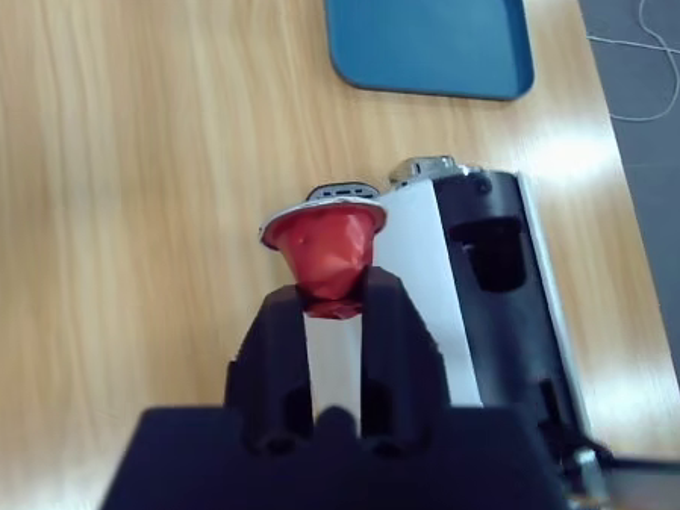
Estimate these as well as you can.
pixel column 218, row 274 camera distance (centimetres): 39.2
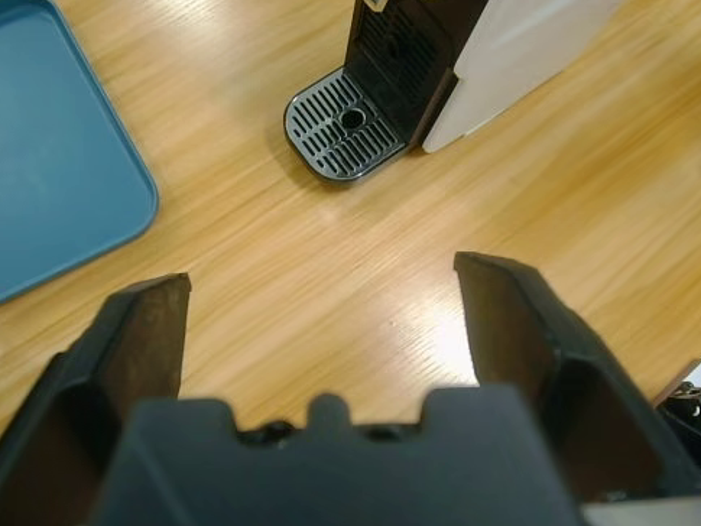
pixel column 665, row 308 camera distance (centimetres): 38.0
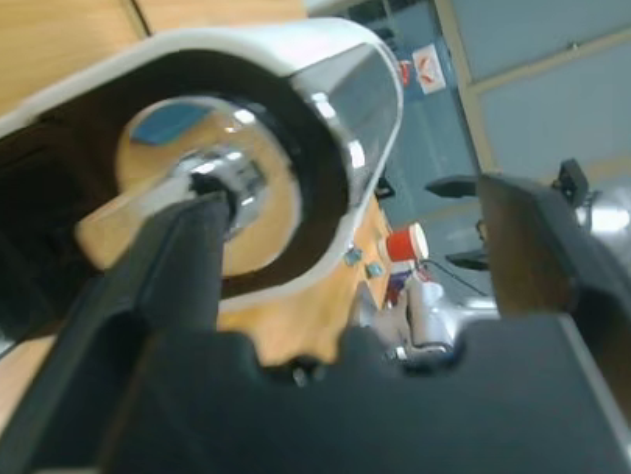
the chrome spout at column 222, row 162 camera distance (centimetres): 14.8
